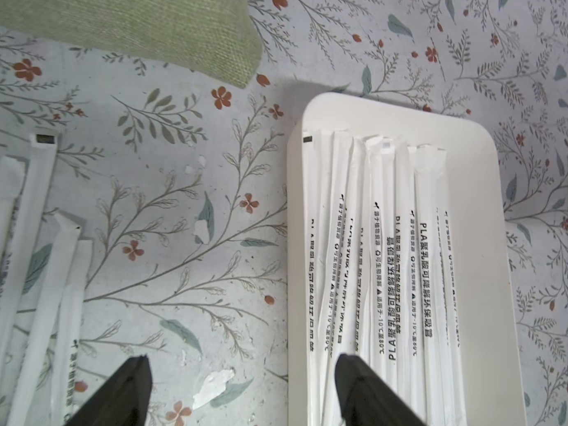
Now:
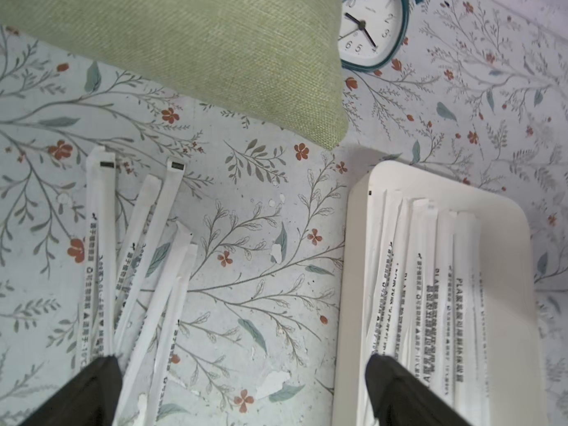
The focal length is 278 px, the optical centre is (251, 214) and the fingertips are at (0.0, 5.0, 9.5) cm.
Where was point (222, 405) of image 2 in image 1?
out of view
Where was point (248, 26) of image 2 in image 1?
out of view
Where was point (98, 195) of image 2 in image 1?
out of view
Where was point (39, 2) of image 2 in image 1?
out of view
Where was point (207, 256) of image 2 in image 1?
[108, 251]
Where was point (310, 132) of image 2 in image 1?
[211, 65]
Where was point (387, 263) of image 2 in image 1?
[339, 220]
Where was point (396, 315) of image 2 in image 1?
[354, 278]
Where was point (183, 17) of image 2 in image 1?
out of view
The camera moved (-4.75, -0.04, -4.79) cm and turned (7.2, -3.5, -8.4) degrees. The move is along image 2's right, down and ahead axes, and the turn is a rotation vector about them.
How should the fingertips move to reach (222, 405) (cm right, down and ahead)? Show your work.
Match in image 1: out of view, so can't triangulate
Depth ≈ 20.4 cm
Right of the camera ≈ -2.1 cm
Down from the camera ≈ 13.2 cm
From the fingertips = (right, down, depth) - fingertips = (-2.1, 13.2, 20.4) - (0.0, 5.0, 9.5) = (-2.1, 8.2, 10.9) cm
Between the fingers? no
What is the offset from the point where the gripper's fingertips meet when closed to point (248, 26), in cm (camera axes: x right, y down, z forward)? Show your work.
Match in image 1: out of view, so can't triangulate
Depth ≈ 16.3 cm
Right of the camera ≈ -0.2 cm
Down from the camera ≈ -10.3 cm
From the fingertips = (right, down, depth) - fingertips = (-0.2, -10.3, 16.3) - (0.0, 5.0, 9.5) = (-0.2, -15.3, 6.8) cm
Between the fingers? no
